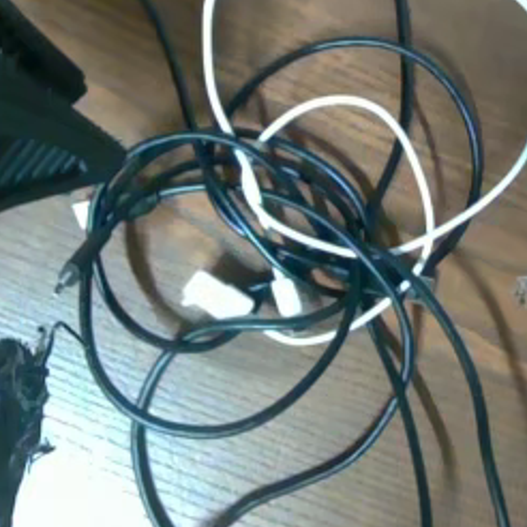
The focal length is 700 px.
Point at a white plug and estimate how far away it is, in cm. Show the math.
Location: (206, 294)
Edges: (186, 284), (251, 312)
Apparent size = √((251 - 186)² + (312 - 284)²) = 71 px
Physical size ≈ 3.1 cm
Distance = focal length · physical size / apparent size = 700 · 3.1 / 71 = 30.6 cm
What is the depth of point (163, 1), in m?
0.32
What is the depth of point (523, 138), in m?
0.33
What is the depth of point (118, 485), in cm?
29.1
